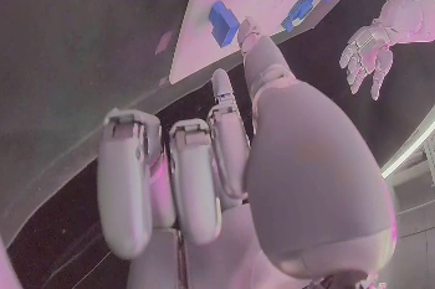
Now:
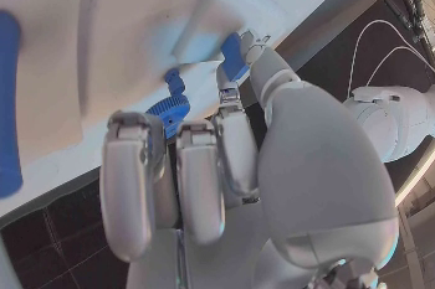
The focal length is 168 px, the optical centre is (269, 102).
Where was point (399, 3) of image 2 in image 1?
out of view
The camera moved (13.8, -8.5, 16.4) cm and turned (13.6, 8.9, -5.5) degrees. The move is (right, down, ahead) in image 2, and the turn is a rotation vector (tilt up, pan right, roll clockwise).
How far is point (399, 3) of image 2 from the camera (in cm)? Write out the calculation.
Match in image 1: out of view, so can't triangulate
Depth ≈ 53.5 cm
